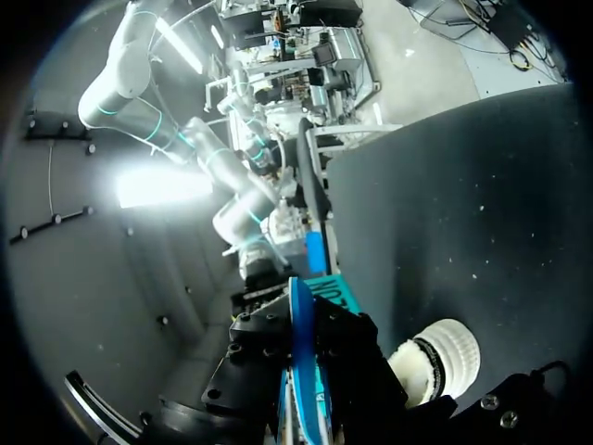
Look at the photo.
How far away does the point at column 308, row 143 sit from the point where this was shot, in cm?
115.3 cm
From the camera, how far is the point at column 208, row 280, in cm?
440.2 cm
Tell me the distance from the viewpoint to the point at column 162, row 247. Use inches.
101.9 in
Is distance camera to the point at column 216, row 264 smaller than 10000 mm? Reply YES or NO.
YES
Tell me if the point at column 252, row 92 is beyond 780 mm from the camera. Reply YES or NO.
YES
